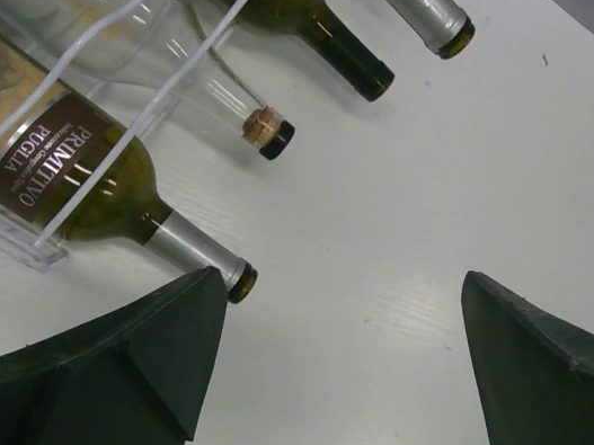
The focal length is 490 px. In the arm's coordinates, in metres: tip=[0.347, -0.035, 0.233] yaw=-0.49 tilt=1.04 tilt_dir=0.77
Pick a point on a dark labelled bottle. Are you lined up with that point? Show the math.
Dark labelled bottle: pixel (285, 9)
Spot straight below the gripper: (208, 271)
Error right in the image ~ 0.034 m
Error up in the image ~ 0.176 m
Image right, in the arm's axes = (cos(yaw), sin(yaw)) = (cos(-0.49), sin(-0.49)) = (0.882, -0.471)
Image up, in the arm's axes = (-sin(yaw), cos(yaw)) = (0.471, 0.882)
Move = error right * image right + error up * image up = 0.034 * (0.882, -0.471) + 0.176 * (0.471, 0.882) = (0.113, 0.139) m
Target = tip + move = (0.347, -0.035) + (0.113, 0.139) = (0.460, 0.104) m
Length of the move = sqrt(0.113**2 + 0.139**2) = 0.179 m
Lined up (within 0.02 m)? 0.179 >= 0.02, so no
